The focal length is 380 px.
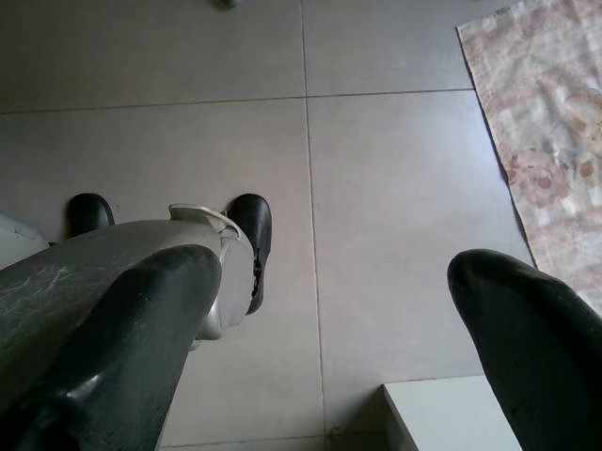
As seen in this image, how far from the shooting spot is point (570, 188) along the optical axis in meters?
0.65

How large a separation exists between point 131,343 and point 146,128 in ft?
2.08

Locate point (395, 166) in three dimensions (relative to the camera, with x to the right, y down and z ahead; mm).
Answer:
(160, -92, 646)

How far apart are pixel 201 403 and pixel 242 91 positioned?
53.7 cm

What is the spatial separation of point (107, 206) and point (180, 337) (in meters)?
0.62

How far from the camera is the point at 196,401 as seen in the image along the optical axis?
0.66 meters

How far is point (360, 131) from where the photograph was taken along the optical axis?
2.105ft

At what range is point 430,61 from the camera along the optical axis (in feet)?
2.10

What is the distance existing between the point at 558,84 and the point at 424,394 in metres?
0.57

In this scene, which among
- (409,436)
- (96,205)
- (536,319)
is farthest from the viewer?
(96,205)

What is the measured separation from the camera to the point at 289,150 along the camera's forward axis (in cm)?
63.9

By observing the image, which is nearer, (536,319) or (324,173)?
(536,319)

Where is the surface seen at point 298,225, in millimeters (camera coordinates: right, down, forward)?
(-4, 8, 645)

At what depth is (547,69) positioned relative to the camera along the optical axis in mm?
646

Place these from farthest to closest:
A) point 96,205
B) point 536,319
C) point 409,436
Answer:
point 96,205 > point 409,436 > point 536,319

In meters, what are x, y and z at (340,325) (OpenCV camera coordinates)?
(0.069, 0.180, 0.656)

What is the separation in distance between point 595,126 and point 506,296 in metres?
0.76

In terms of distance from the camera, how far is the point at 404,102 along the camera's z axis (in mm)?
642

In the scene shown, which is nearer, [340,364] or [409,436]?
[409,436]

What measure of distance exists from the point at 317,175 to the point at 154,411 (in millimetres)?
583

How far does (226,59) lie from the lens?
0.63m

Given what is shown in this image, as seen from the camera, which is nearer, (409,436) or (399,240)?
(409,436)

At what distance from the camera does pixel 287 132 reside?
63.8 centimetres
